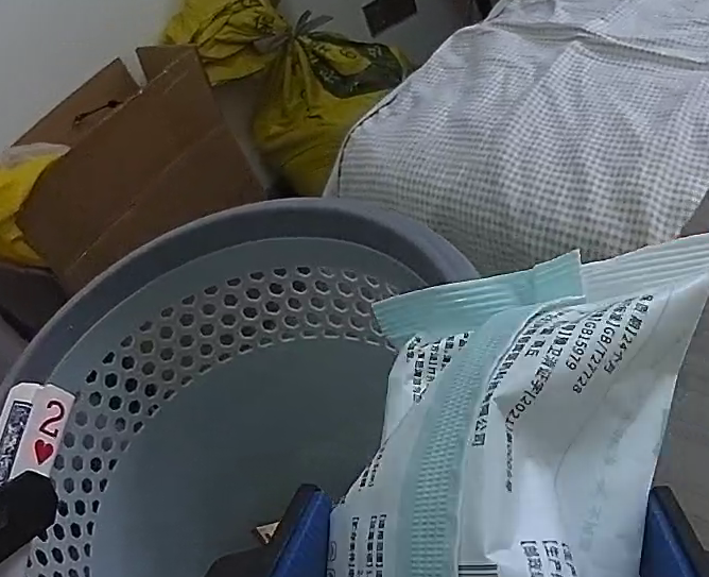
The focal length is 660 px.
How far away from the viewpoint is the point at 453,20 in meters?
1.745

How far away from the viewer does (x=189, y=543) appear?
40.5 centimetres

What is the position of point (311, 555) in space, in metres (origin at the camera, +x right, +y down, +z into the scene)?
(-0.008, 0.044, 0.103)

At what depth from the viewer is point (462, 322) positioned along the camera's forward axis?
0.131 metres

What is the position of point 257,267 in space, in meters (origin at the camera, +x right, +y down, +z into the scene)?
(-0.054, -0.012, 0.358)

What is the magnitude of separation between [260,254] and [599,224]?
0.226 m

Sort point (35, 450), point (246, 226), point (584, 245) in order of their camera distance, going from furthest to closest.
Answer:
point (584, 245) → point (246, 226) → point (35, 450)

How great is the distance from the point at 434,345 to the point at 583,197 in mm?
343

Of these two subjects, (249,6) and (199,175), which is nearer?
(199,175)

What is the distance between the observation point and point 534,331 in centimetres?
11.3

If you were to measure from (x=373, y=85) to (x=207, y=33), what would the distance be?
0.356 m

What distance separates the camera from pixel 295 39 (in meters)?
1.275

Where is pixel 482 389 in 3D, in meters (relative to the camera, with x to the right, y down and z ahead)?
(0.021, 0.017, 0.106)

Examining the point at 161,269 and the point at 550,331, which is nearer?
the point at 550,331

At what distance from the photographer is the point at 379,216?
299 millimetres

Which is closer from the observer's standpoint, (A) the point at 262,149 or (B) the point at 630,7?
(B) the point at 630,7

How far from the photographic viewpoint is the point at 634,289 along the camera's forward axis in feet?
0.372

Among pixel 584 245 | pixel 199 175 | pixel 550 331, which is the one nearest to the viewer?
pixel 550 331

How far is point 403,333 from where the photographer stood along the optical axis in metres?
0.138

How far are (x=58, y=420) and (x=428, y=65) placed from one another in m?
0.573

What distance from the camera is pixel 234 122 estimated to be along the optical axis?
1.361m

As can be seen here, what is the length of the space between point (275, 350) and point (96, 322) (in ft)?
0.362

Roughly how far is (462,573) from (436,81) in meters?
0.615
